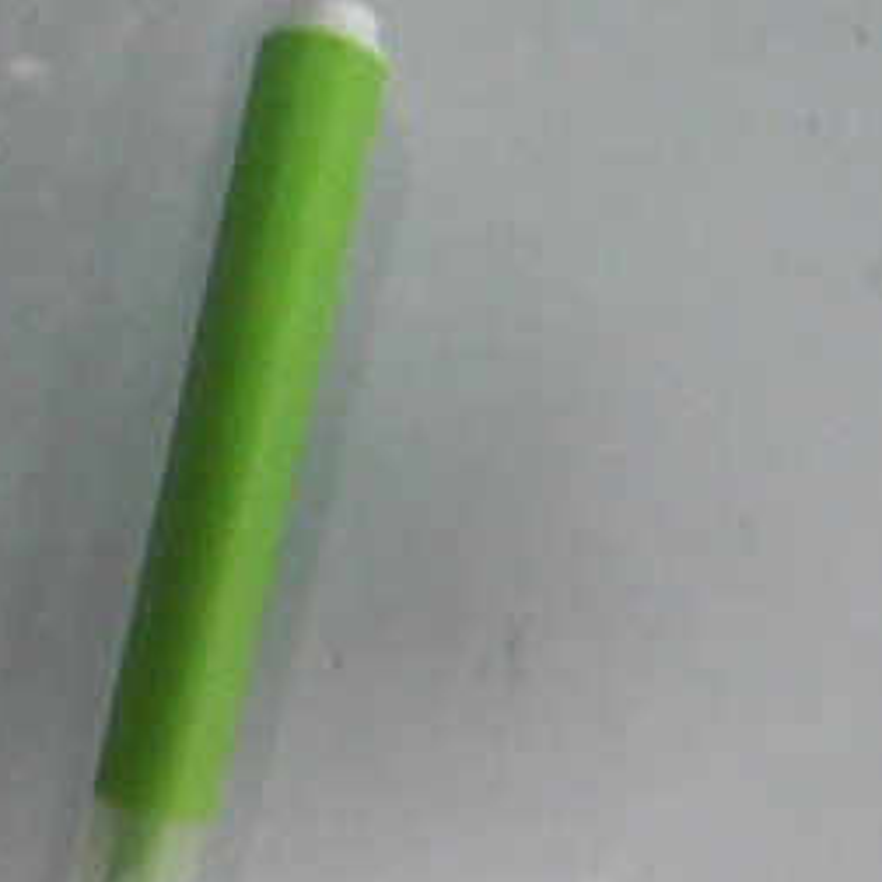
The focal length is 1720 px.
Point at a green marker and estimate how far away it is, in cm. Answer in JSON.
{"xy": [320, 68], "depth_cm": 21.0}
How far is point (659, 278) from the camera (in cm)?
22.1
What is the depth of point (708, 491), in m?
0.22
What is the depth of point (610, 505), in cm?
22.2
